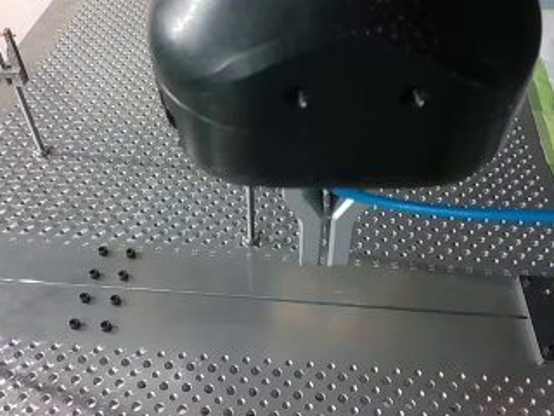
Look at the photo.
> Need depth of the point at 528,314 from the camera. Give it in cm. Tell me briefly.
The point at 528,314 has a depth from the camera of 53cm.
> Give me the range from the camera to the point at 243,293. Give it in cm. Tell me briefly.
The camera sees the point at 243,293 at a depth of 54cm.
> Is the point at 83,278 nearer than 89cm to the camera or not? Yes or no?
yes
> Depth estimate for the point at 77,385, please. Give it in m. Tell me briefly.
The camera sees the point at 77,385 at a depth of 0.47m.
